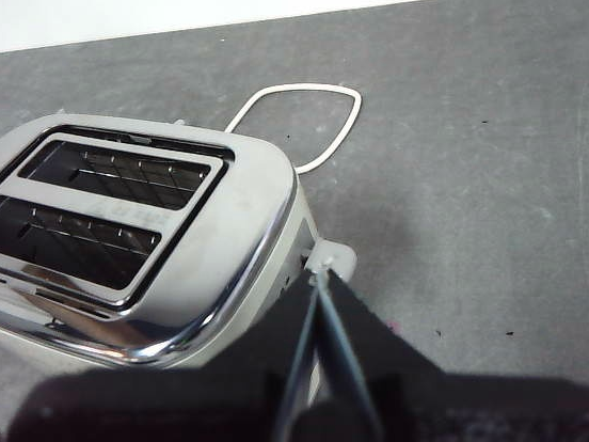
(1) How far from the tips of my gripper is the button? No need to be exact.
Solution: 6 inches
